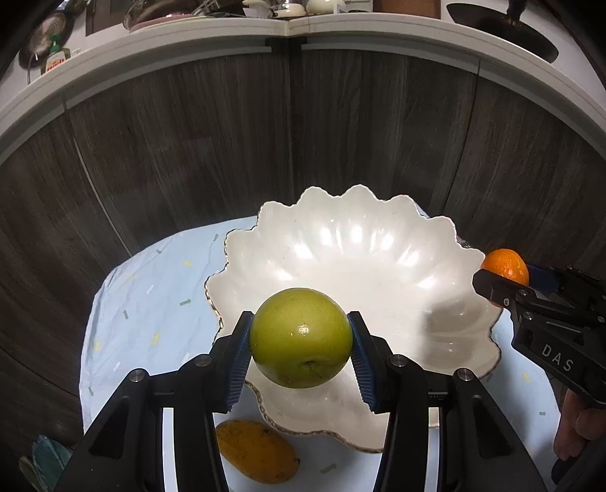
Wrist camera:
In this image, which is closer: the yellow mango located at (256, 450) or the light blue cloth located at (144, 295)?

The yellow mango, I think.

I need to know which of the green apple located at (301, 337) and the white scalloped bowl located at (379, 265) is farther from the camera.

The white scalloped bowl is farther.

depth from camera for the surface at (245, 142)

17.0 in from the camera.

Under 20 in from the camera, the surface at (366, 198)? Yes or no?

Yes

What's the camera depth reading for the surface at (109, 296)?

That's 9.6 in.

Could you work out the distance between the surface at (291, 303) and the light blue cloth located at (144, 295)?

I'd say 10.1 in.

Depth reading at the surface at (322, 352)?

Around 3.3 in.

